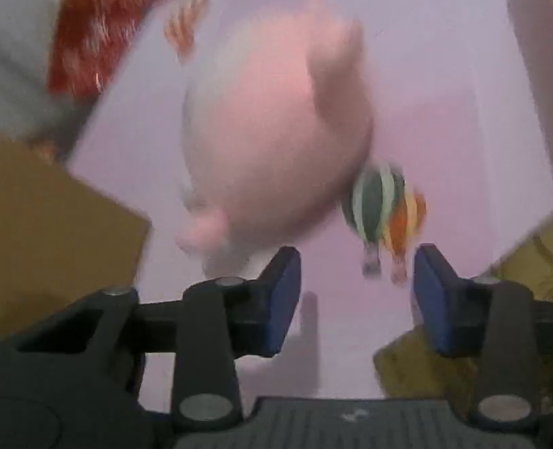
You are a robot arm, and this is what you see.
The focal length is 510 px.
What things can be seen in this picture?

A pink plush-like object, a pale surface with hot air balloon prints, brown items at both sides, something red with a pattern, and a black gripper.

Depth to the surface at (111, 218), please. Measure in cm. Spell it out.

twenty-eight centimetres

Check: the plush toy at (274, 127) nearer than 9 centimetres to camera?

no

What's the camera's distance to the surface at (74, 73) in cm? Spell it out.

one hundred thirty centimetres

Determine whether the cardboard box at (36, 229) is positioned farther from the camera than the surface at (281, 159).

yes

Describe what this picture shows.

A black two-fingered gripper is facing a soft-looking pink object on a pale pink surface printed with hot air balloons, with brown items on either side.

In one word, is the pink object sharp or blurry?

Blurry

